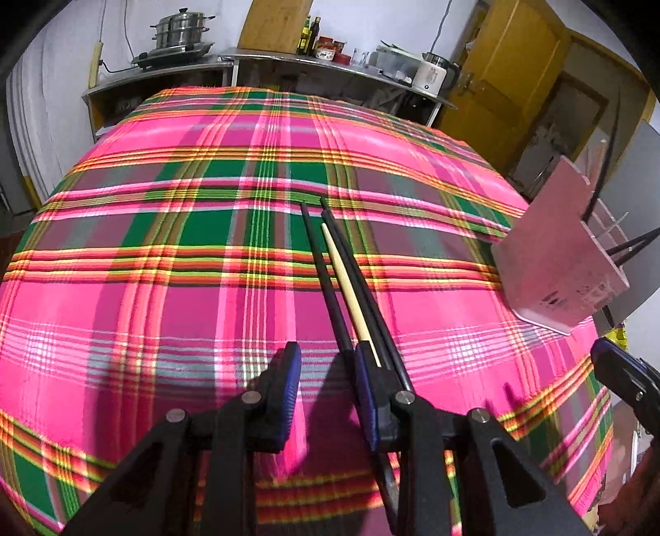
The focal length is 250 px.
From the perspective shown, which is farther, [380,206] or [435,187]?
[435,187]

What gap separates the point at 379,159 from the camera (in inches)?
10.40

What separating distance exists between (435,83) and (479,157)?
793 mm

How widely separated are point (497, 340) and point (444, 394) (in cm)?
7.5

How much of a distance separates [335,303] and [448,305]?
87mm

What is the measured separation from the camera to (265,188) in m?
0.193

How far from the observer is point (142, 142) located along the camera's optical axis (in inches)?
8.06

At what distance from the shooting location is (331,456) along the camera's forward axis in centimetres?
10.2

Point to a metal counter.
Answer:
[275,54]

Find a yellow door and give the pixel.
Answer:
[507,74]

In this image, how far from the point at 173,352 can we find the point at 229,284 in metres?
0.051

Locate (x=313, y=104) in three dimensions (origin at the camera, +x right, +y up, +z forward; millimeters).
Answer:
(-21, 314, 364)

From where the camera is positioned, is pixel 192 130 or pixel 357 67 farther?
pixel 357 67

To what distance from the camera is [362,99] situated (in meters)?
1.197

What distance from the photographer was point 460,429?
2.43 inches

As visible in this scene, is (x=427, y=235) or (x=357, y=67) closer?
(x=427, y=235)

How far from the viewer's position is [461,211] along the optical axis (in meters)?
0.258

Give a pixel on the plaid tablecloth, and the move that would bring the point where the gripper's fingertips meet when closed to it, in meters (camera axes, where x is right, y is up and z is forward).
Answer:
(165, 264), offset (-0.099, 0.047, 0.004)

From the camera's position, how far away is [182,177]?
0.182 m

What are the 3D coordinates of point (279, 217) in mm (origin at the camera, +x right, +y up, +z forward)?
(-34, 49, 179)
